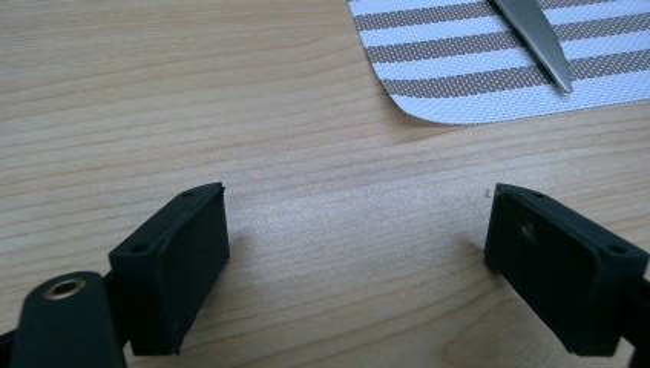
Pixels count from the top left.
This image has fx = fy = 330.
**Question:** How far back from the lens is point x=336, y=138?
**Answer:** 123 mm.

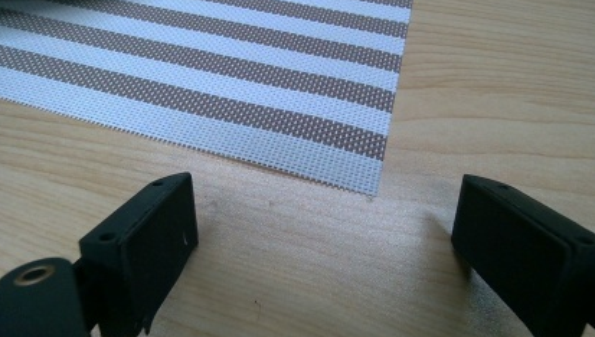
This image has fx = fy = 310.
**Question:** How far back from the lens is point x=277, y=257?
**Answer:** 97 mm.

